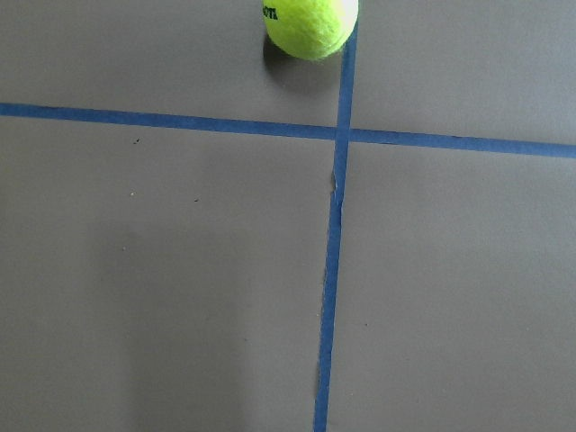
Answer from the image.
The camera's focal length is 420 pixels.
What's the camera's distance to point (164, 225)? Its depth is about 32.4 centimeters.
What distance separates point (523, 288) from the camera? That's 32.6 centimeters.
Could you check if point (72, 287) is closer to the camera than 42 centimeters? yes
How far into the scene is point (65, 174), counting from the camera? It's 32.3 centimeters away.
